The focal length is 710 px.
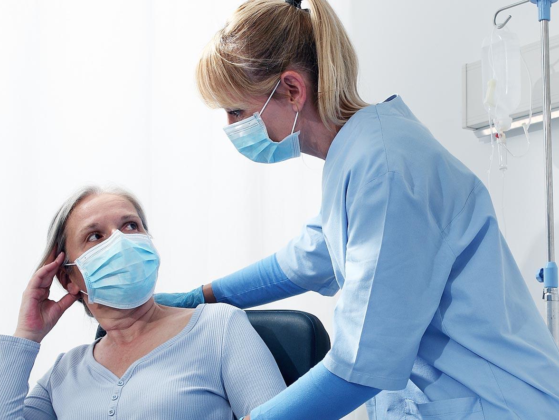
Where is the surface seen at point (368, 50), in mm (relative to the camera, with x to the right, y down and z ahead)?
(323, -577, 2604)

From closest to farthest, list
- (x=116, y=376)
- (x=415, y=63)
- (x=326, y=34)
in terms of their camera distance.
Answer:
(x=326, y=34) < (x=116, y=376) < (x=415, y=63)

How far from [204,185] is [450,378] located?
4.78 feet

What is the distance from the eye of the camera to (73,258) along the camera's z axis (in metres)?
1.49

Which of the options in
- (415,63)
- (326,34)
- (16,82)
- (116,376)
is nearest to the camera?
(326,34)

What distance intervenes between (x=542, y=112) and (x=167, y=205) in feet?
3.70

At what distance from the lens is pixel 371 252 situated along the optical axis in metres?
0.90

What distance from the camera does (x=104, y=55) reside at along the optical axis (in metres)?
2.06

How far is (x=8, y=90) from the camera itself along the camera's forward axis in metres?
1.82

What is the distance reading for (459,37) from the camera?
2312 mm

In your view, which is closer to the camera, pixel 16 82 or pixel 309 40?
pixel 309 40

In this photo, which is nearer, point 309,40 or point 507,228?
point 309,40

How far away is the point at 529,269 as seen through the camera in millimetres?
2109

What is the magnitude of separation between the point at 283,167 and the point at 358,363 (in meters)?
1.70

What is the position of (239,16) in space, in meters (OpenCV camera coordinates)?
(-0.07, -0.32, 1.18)

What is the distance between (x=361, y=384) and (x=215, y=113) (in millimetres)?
1617

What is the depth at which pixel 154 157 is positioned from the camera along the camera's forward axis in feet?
7.27

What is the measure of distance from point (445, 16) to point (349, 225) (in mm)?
1620

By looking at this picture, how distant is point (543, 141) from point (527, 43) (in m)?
0.29

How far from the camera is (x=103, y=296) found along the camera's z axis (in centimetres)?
142

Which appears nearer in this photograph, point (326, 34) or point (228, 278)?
point (326, 34)

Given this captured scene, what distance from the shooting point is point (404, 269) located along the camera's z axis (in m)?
0.89

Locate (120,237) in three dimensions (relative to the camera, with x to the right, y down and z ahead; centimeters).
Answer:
(-32, 6, 144)
